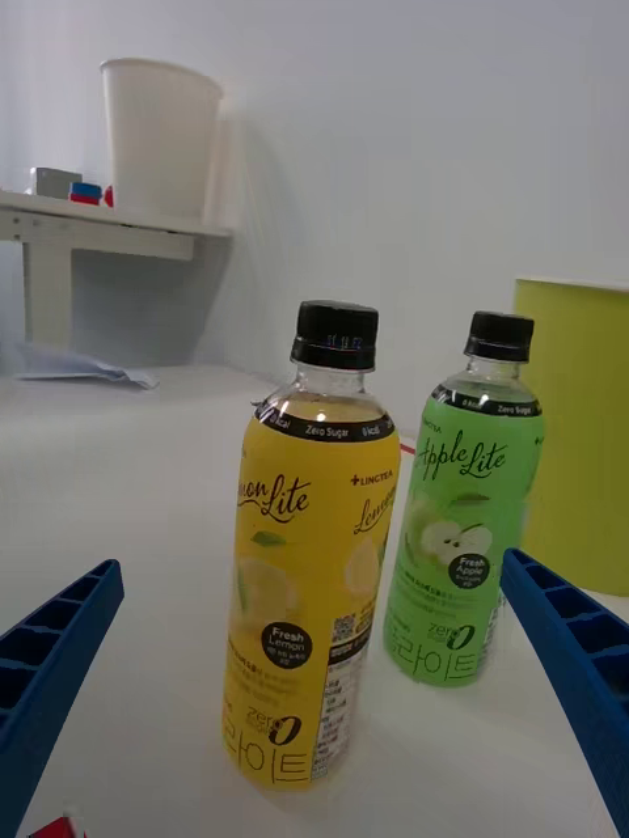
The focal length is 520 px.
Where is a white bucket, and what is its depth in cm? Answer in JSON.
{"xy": [157, 138], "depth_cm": 88.4}
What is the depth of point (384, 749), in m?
0.25
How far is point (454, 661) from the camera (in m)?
0.28
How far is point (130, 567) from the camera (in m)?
0.37
